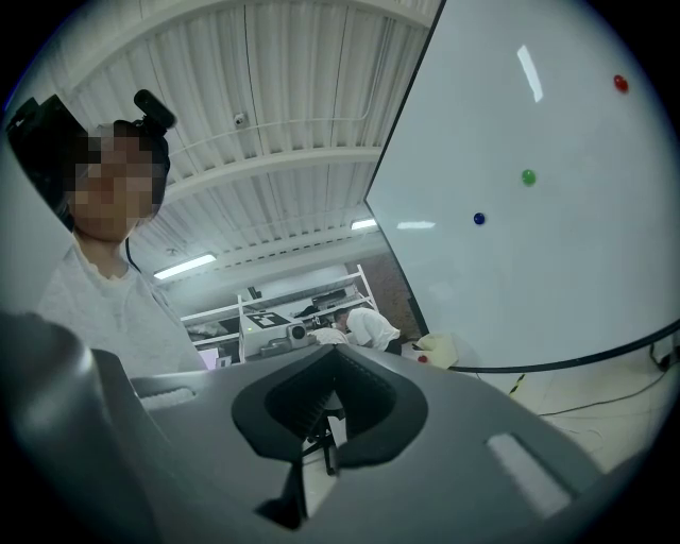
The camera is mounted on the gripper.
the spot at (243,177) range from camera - 127.2 cm.
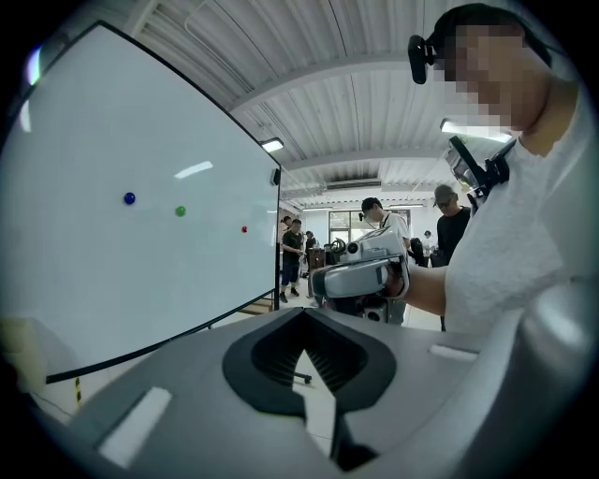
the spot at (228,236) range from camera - 54.5 cm.
